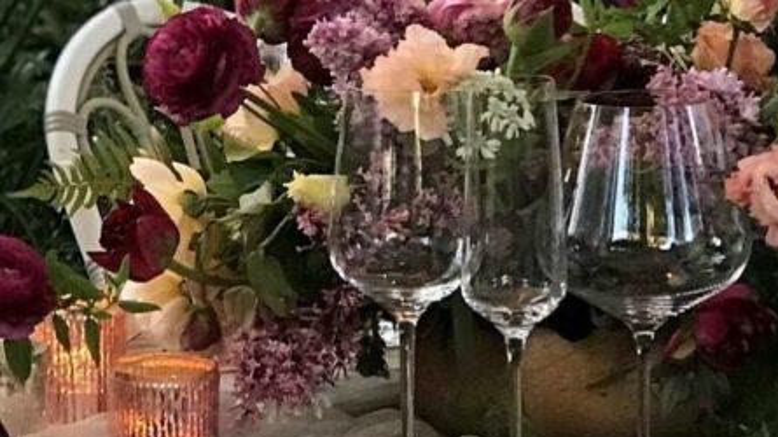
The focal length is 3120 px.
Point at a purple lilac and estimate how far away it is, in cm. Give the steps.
Pixel: (298, 353)
Endpoints: (236, 399), (361, 306)
Size in the image = sqrt((361 - 236)**2 + (399 - 306)**2) = 156 px
True size ~ 8.6 cm
Distance from the camera = focal length * true size / size in the image = 3120 * 8.6 / 156 = 172.0 cm
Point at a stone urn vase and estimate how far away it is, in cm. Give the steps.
Pixel: (553, 395)
Endpoints: (416, 371), (728, 430)
Size in the image = sqrt((728 - 416)**2 + (430 - 371)**2) = 318 px
True size ~ 18.1 cm
Distance from the camera = focal length * true size / size in the image = 3120 * 18.1 / 318 = 177.6 cm
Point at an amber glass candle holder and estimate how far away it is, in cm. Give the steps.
Pixel: (79, 367)
Endpoints: (58, 423), (118, 312)
Size in the image = sqrt((118 - 58)**2 + (423 - 312)**2) = 126 px
True size ~ 7.4 cm
Distance from the camera = focal length * true size / size in the image = 3120 * 7.4 / 126 = 183.2 cm
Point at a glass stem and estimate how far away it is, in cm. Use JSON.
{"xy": [408, 418], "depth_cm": 163.6}
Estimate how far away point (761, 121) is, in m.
1.73
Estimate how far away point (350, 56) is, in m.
1.70
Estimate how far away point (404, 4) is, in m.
1.73
